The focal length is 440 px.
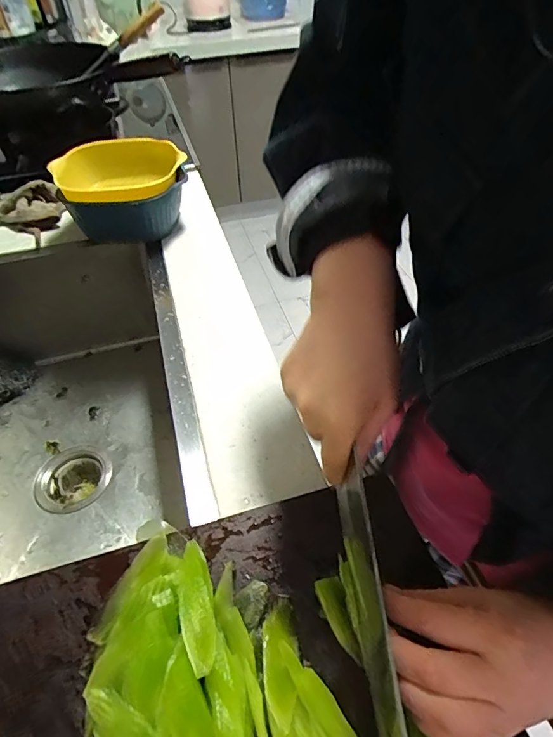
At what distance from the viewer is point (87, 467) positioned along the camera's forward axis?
68.1cm

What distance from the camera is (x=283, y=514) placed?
1.115 feet

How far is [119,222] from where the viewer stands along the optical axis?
640mm

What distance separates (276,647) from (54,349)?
30.13 inches

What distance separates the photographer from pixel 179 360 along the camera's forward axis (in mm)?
497

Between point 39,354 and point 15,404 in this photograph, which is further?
point 39,354

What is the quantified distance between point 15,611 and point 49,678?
52mm

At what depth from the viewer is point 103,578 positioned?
30.7 cm

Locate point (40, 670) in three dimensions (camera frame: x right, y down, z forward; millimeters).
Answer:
(-145, 185, 270)

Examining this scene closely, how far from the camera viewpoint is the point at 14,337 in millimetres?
800

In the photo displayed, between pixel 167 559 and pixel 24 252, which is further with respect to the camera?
pixel 24 252

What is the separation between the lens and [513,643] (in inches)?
8.45

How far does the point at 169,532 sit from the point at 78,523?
31.8 centimetres

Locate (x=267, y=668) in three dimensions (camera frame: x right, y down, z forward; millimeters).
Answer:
(-5, 178, 261)

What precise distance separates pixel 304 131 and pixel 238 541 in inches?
11.23

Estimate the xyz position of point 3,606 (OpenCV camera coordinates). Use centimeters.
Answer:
(-18.3, 15.9, 29.5)

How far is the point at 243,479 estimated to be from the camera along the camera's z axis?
0.39m

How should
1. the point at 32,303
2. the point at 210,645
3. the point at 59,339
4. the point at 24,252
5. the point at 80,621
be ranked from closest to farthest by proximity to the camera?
the point at 210,645, the point at 80,621, the point at 24,252, the point at 32,303, the point at 59,339

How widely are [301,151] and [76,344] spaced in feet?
2.38

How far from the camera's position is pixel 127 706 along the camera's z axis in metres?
0.23

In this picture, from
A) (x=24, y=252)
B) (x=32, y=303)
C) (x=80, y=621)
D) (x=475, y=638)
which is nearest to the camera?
(x=475, y=638)

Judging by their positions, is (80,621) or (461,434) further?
(80,621)

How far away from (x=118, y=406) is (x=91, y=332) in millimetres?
246
